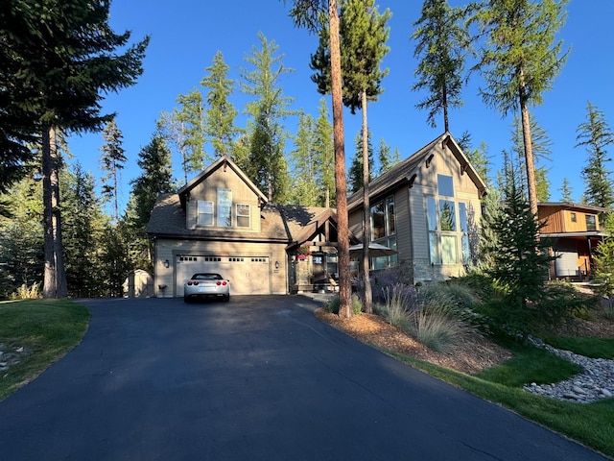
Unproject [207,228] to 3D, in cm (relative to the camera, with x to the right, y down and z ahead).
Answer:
(-558, -13, 1981)

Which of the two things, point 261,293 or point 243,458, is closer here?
point 243,458

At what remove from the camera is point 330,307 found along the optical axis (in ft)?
36.7

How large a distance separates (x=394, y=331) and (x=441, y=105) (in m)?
20.5

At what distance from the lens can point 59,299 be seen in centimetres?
1591

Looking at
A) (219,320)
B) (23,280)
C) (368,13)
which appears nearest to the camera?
(219,320)

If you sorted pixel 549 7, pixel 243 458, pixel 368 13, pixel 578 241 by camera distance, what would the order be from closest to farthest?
pixel 243 458, pixel 368 13, pixel 549 7, pixel 578 241

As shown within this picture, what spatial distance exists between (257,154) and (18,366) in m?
25.8

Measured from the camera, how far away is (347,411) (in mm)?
4406

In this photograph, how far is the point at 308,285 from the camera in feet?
65.4

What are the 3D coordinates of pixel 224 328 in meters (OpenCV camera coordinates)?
(-2.11, 2.53, 9.09)

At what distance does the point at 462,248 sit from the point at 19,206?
100 feet

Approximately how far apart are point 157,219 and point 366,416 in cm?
1791

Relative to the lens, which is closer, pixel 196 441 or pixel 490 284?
pixel 196 441

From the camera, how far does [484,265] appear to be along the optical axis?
1767cm

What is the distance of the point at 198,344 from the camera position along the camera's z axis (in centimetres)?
748

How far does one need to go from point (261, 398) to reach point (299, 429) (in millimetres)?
984

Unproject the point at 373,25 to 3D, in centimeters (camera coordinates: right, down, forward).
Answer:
(244, -750, 1292)

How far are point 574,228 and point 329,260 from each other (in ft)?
72.2

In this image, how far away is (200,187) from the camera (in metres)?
20.0

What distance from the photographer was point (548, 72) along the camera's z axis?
1678 cm

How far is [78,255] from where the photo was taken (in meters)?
26.9

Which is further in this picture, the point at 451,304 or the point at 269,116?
the point at 269,116
